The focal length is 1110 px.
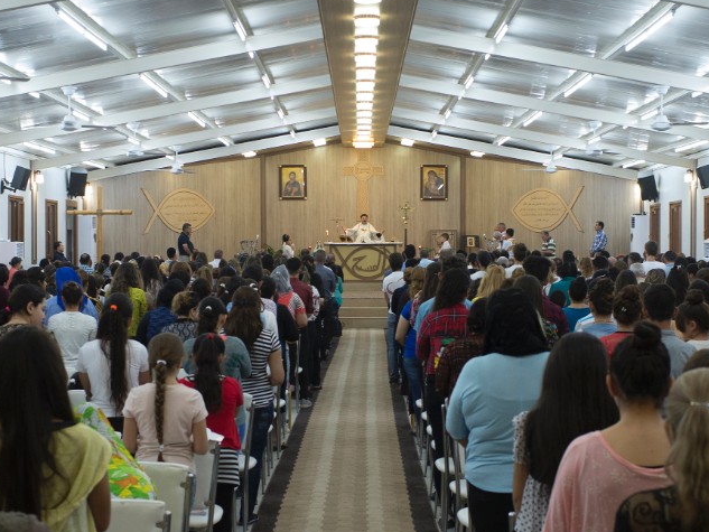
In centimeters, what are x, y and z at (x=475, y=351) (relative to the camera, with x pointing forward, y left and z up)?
(560, -61, -43)

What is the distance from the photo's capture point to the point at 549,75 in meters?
17.5

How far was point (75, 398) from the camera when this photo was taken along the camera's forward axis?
4853 millimetres

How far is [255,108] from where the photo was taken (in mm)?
23054

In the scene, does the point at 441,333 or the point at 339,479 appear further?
the point at 339,479

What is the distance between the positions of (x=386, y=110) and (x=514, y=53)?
6.29 m

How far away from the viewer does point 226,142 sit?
27.7m

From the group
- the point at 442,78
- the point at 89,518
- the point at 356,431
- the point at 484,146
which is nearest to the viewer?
the point at 89,518

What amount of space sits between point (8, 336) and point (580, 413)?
1728mm

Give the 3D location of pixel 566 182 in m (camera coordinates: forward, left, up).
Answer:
(29.76, -5.64, 2.23)

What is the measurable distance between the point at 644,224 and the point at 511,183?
146 inches

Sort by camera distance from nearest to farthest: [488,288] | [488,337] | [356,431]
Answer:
1. [488,337]
2. [488,288]
3. [356,431]

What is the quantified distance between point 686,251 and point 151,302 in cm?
1830

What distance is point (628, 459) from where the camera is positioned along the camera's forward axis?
288cm

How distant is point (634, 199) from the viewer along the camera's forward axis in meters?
29.8

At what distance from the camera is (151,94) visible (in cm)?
1913

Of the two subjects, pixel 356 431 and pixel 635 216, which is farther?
pixel 635 216

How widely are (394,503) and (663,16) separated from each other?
23.6 feet

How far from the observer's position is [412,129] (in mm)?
27535

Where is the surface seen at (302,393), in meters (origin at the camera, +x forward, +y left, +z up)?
(12.47, 0.58, -1.44)

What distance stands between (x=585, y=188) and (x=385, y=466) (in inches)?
860

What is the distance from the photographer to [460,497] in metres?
5.89
